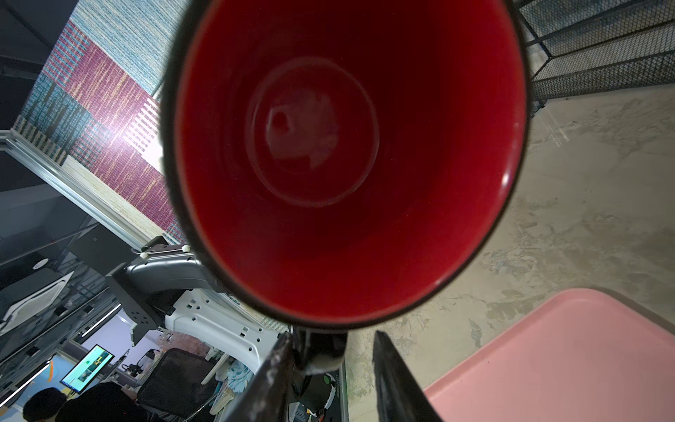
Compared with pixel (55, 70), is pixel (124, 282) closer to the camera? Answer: Yes
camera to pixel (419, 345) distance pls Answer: 39.7cm
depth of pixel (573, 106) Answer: 49.1cm
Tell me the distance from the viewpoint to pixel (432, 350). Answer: 37.2cm
